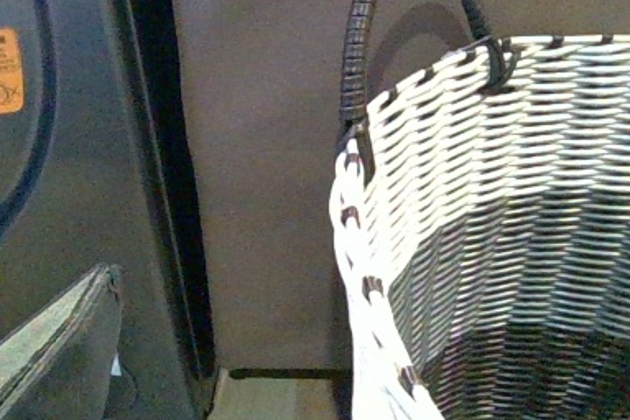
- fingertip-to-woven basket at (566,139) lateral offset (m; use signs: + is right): +0.159
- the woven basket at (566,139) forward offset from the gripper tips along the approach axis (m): 0.307
